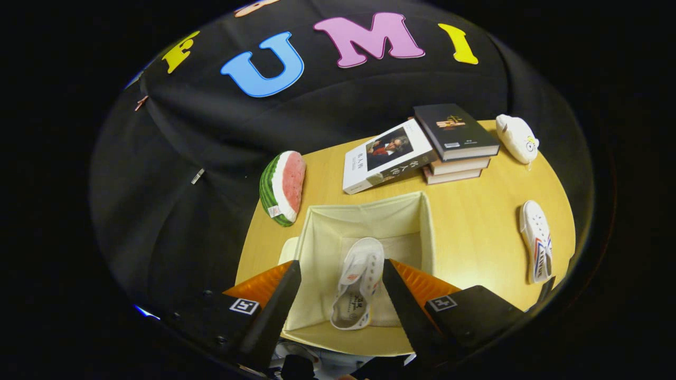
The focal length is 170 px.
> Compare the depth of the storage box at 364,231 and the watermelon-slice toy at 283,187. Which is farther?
watermelon-slice toy
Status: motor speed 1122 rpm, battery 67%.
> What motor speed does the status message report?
The reported motor speed is 1122 rpm.
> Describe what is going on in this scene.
A gripper with two dark jaws reaches over a cream fabric box that has a white shoe in it. Around the box on a light wooden table are another shoe, some books, a watermelon-slice toy and a white plush-looking object. Colourful letters hang on a dark cloth behind the table.
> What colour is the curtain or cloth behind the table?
Black or very dark
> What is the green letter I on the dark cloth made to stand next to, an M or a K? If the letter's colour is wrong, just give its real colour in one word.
Yellow
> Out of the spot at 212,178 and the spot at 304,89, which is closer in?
spot at 304,89
